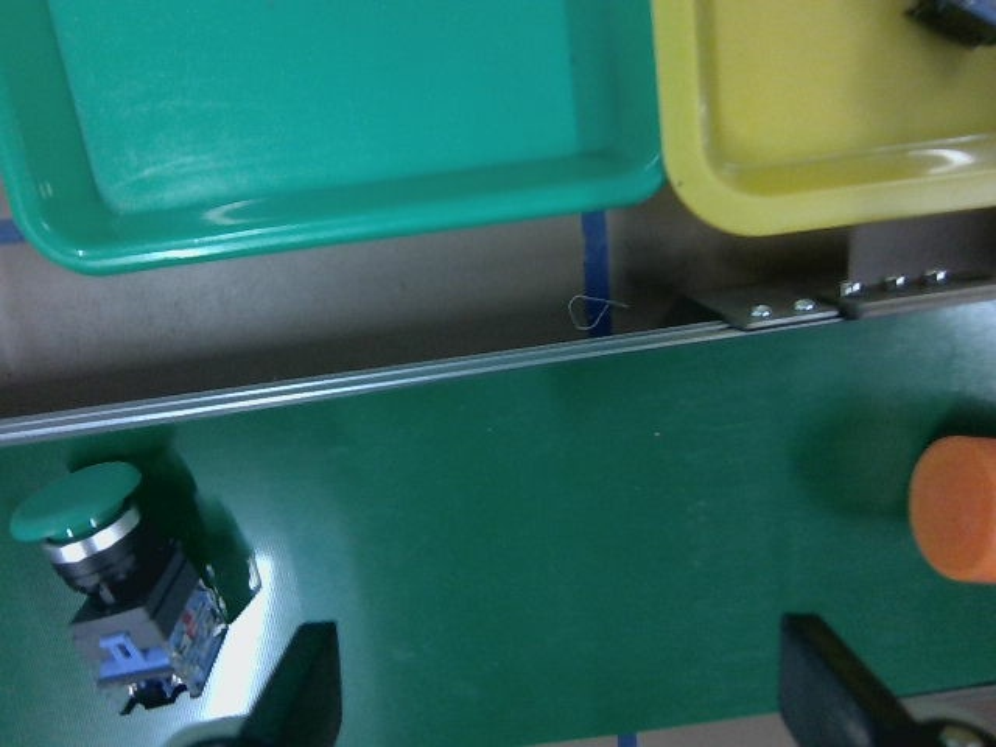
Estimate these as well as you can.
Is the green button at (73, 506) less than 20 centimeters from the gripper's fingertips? yes
